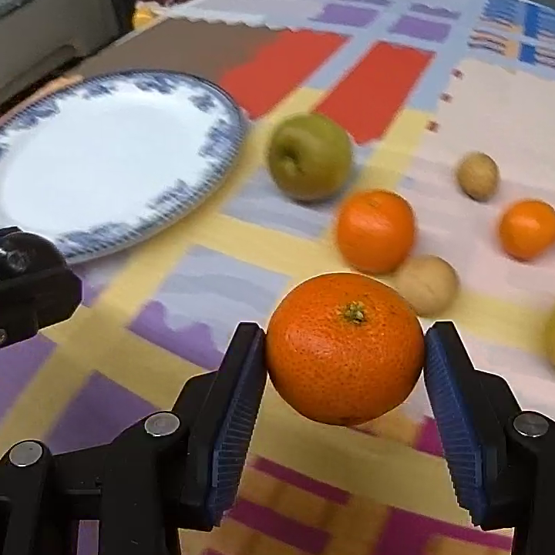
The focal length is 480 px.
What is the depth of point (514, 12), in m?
0.562
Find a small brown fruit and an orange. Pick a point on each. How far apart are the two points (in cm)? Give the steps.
Small brown fruit: pixel (425, 280), depth ~ 20.5 cm
Orange: pixel (344, 342), depth ~ 10.4 cm
Difference in the image plane ~ 3.5 cm
Depth difference = 20.5 - 10.4 = 10.1 cm
Straight-line distance = sqrt(difference in the image plane**2 + depth difference**2) = sqrt(3.5**2 + 10.1**2) = 10.7 cm
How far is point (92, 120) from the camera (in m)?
0.330
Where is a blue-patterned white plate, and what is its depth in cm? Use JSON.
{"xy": [104, 161], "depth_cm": 29.3}
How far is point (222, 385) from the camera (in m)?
0.085
